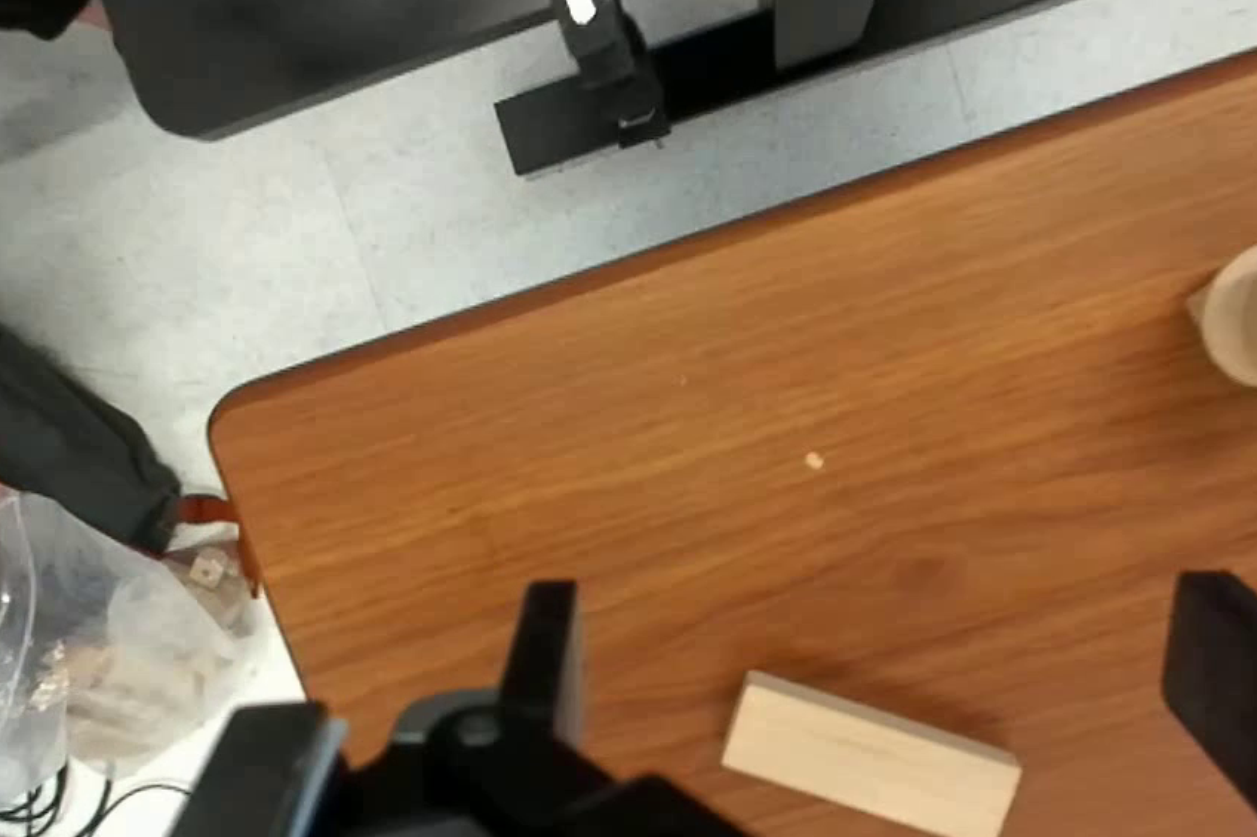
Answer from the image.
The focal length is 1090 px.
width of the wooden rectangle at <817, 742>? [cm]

About 3.2 cm

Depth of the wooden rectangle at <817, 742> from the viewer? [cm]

About 34.7 cm

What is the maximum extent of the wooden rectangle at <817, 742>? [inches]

About 3.6 in

